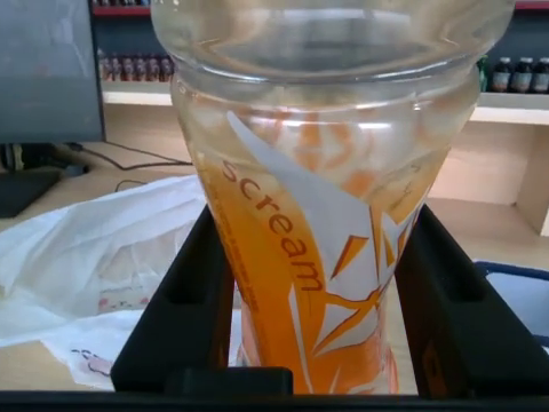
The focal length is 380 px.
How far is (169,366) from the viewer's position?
68 millimetres

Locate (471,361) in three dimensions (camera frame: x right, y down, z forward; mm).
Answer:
(35, 28, 65)

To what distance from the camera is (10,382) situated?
1.036 ft

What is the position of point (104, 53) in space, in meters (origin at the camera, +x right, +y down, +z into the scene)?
(-0.947, -0.855, 2.109)

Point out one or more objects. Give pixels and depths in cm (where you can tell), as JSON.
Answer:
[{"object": "scanner", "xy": [544, 315], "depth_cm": 29.3}, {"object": "bag", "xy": [71, 275], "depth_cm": 41.2}, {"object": "orange drink bottle", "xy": [315, 229]}]

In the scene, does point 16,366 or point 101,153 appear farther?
point 101,153

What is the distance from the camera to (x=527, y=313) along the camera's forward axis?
296mm

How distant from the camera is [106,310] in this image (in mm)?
393

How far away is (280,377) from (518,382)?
41 millimetres

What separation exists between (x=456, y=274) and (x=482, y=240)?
19.19 inches

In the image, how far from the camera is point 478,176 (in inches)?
23.70

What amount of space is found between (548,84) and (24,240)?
82.94 inches

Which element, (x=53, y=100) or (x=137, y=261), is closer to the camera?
(x=137, y=261)

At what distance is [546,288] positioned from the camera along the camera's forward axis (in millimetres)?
317

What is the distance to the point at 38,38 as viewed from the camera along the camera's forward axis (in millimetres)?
572

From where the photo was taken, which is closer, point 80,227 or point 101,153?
point 80,227

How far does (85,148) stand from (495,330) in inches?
33.28

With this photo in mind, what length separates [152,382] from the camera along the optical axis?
0.065 meters
